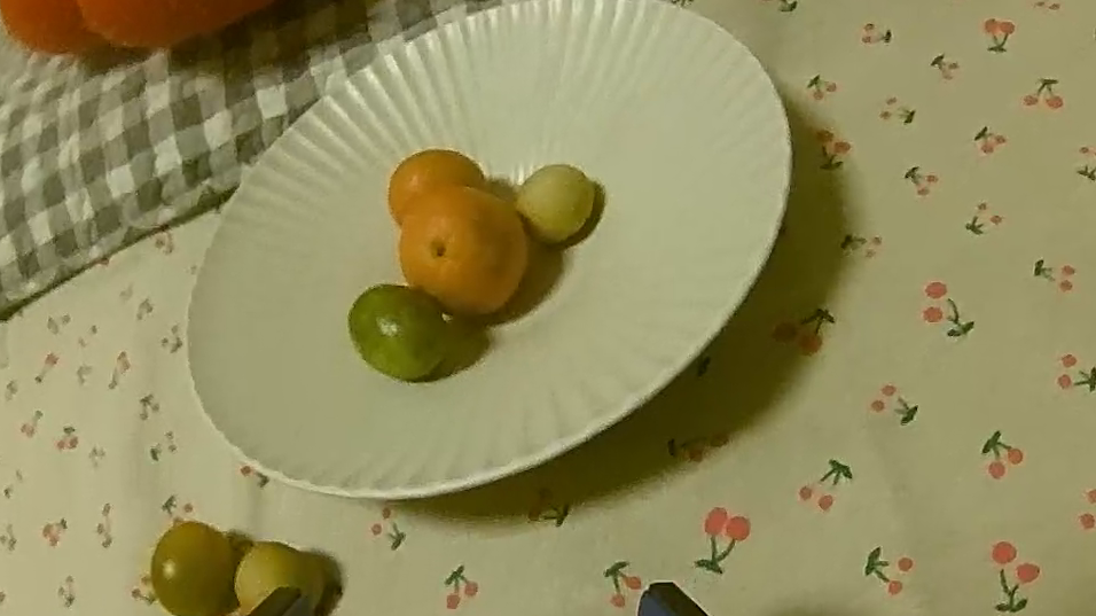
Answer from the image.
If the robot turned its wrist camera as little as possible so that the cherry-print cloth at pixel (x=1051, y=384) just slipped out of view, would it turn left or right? left
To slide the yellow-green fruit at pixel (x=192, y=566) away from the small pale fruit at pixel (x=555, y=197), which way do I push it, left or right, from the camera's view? left
